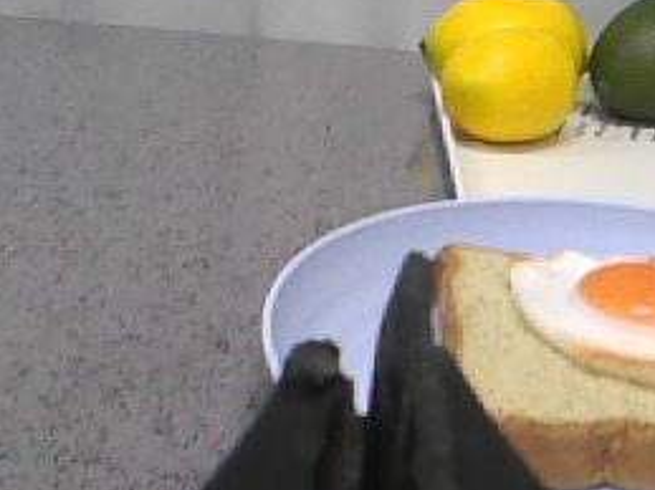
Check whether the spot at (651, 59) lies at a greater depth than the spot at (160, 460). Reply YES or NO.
YES
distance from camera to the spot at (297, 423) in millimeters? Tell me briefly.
Roughly 106 mm.
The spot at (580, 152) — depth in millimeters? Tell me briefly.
The depth is 600 mm.
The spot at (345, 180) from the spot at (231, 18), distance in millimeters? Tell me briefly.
~272 mm
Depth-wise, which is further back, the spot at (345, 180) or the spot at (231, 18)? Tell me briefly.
The spot at (231, 18) lies farther out.
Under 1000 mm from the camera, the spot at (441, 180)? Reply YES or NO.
YES
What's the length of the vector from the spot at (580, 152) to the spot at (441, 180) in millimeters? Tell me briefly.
Around 89 mm.
